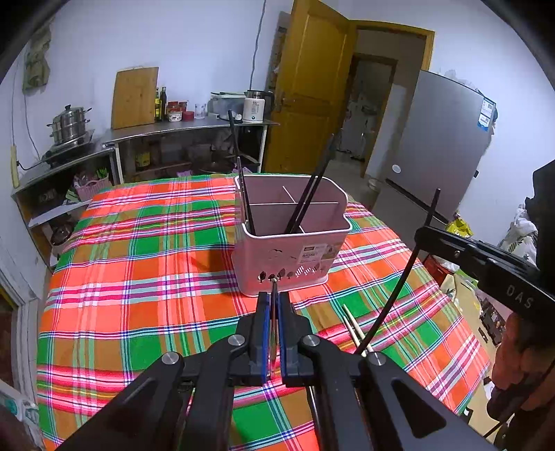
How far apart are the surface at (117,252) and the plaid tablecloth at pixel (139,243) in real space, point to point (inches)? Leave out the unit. 1.7
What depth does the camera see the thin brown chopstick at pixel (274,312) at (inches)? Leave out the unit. 4.2
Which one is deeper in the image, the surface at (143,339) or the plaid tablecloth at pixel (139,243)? plaid tablecloth at pixel (139,243)
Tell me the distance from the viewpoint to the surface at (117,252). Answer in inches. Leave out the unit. 11.6
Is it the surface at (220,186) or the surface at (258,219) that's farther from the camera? surface at (220,186)
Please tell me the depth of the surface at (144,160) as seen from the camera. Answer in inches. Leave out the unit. 48.0
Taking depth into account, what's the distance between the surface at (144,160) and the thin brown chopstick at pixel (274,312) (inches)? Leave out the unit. 61.9
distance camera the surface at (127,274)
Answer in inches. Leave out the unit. 10.7
